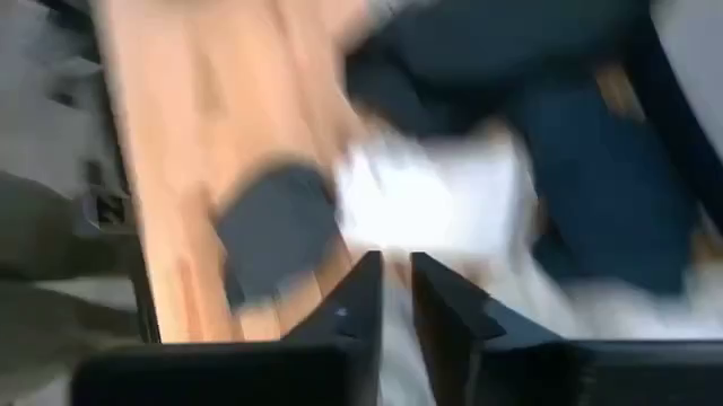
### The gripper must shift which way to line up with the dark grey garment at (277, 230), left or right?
left

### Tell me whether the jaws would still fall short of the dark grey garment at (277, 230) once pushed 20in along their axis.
No

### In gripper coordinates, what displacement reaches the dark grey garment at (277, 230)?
Left by 3.6in, then down by 3.2in, then forward by 7.9in

